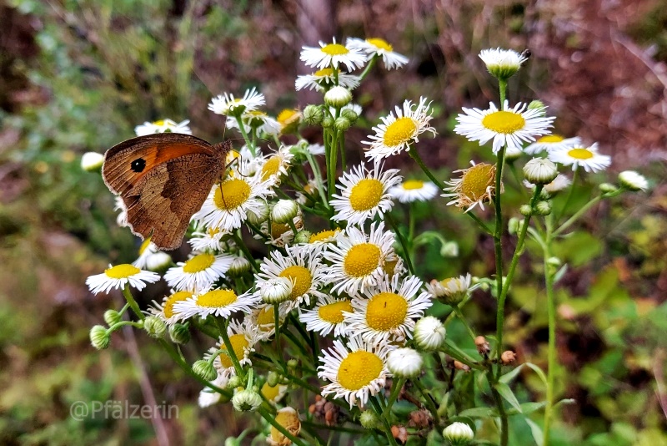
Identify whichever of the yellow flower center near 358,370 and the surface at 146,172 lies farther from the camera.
the surface at 146,172
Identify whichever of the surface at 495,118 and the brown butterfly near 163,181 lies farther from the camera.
the brown butterfly near 163,181
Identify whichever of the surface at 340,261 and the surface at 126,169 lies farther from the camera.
the surface at 126,169
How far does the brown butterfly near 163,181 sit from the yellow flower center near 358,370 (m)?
about 0.065 metres
